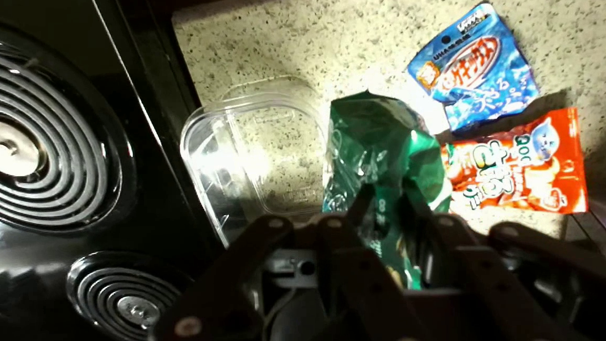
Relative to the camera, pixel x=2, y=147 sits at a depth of 15 in.
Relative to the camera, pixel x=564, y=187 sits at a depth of 14 in.
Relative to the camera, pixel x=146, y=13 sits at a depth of 13 in.
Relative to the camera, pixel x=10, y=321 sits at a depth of 21 in.
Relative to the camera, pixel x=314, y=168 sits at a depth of 16 in.
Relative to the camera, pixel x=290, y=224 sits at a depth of 5 in.
